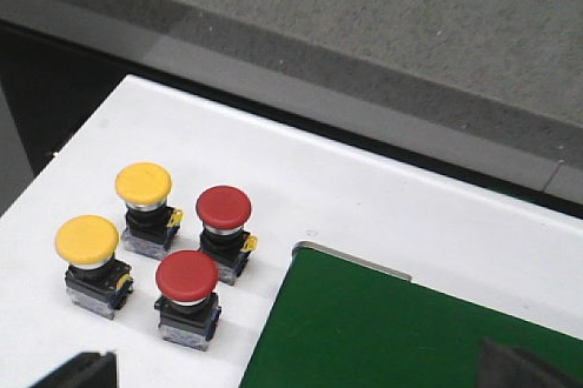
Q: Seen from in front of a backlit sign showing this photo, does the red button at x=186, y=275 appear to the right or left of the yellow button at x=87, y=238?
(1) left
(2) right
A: 2
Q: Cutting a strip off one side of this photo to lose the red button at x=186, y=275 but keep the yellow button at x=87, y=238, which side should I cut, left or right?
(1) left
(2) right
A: 2
